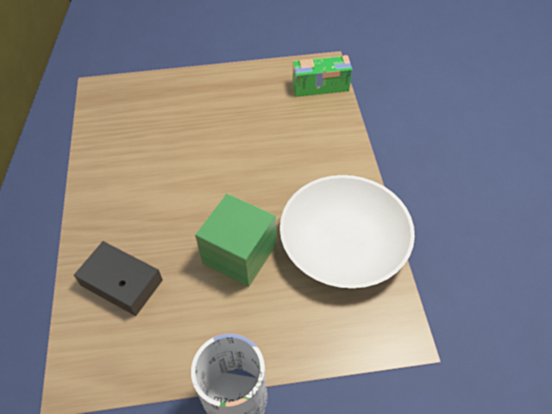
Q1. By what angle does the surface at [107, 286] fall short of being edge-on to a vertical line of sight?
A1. About 89 degrees.

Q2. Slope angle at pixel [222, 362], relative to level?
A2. About 90 degrees.

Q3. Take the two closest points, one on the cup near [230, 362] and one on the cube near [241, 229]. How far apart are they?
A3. About 8 cm.

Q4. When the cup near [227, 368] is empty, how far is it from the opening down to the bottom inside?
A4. About 7 cm.

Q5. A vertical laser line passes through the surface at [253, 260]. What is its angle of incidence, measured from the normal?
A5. About 90 degrees.

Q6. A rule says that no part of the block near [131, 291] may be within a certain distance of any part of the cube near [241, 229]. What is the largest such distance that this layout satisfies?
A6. About 4 cm.

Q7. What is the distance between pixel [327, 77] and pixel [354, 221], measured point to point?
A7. About 19 cm.

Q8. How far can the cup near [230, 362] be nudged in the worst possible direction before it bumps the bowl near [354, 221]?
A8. About 9 cm.

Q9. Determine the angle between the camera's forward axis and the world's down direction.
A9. About 35 degrees.

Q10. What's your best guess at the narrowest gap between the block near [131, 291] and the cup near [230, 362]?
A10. About 9 cm.

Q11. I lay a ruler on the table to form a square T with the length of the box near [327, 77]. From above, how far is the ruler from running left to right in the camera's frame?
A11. About 83 degrees.

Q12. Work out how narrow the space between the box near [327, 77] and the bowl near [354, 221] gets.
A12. About 15 cm.

